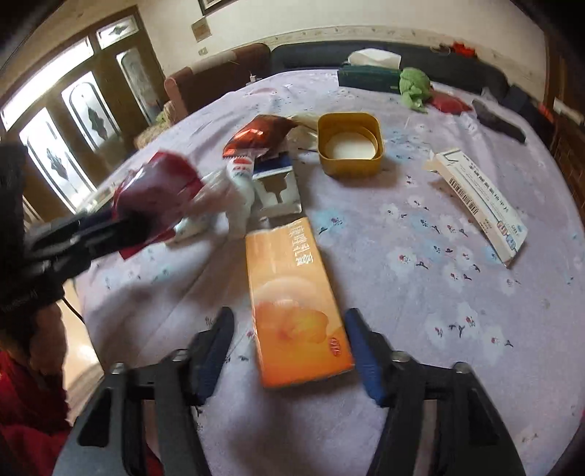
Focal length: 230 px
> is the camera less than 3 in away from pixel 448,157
No.
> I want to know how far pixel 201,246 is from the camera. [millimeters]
That's 194 mm.
